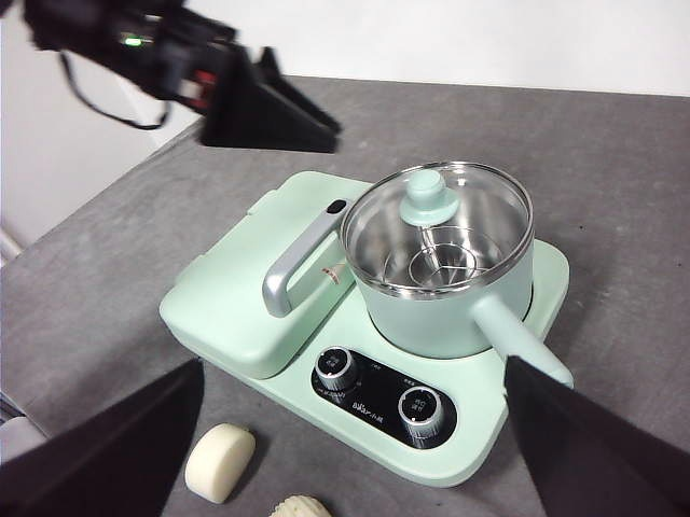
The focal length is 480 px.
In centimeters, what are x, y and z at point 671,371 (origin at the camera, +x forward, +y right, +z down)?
(41.1, 26.7, 9.6)

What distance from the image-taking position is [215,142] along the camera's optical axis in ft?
1.14

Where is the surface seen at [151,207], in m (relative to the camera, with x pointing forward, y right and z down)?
(0.817, -0.339, -0.083)

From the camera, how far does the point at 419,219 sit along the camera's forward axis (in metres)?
0.37

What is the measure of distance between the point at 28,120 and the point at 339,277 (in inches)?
49.06

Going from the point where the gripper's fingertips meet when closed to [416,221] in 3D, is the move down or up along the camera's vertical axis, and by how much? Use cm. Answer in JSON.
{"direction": "up", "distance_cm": 5.7}

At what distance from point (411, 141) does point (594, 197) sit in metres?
0.29

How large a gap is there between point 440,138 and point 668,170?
0.30m

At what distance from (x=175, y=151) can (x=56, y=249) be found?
27.8cm

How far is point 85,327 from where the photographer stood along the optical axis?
64.3 cm

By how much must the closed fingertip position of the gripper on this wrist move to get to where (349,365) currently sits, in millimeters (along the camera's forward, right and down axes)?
(285, -4, 62)

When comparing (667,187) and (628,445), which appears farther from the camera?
(667,187)

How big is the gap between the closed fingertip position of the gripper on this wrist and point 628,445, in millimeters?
62

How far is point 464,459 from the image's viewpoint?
0.35 m

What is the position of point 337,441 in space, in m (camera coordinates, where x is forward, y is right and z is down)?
(0.443, -0.014, 0.168)

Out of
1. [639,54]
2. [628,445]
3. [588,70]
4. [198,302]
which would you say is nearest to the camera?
[628,445]

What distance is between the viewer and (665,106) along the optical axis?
0.66 metres

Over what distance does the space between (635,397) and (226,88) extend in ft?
1.31

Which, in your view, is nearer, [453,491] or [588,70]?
[453,491]

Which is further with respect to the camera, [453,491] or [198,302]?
[198,302]

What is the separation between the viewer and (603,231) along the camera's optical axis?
0.54 m

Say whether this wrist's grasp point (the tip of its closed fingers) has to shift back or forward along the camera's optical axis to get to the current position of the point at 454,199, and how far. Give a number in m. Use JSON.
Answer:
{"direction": "forward", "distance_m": 0.244}

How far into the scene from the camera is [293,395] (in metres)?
0.42

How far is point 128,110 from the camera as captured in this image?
1533 millimetres

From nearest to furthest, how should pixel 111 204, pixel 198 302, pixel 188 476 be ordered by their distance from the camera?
1. pixel 188 476
2. pixel 198 302
3. pixel 111 204

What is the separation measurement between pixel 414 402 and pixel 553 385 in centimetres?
28.1

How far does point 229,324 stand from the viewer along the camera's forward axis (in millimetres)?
459
